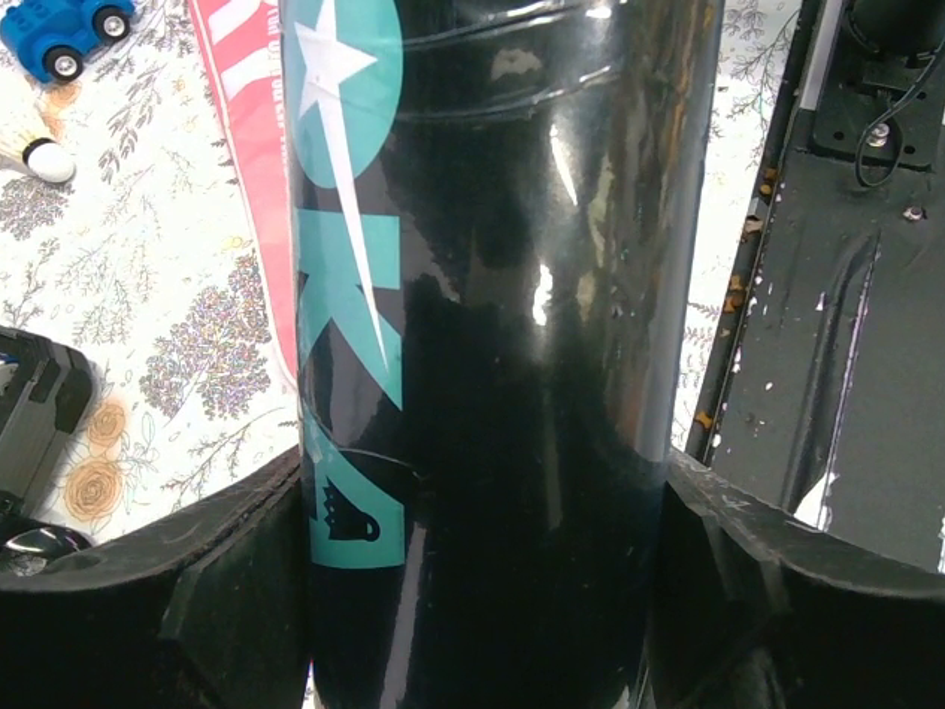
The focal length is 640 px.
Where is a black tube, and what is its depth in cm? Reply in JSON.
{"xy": [506, 112], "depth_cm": 7.2}
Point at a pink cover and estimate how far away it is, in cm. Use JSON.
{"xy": [247, 44], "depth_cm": 46.4}
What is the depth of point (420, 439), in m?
0.083
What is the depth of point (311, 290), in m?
0.082
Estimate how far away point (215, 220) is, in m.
0.444
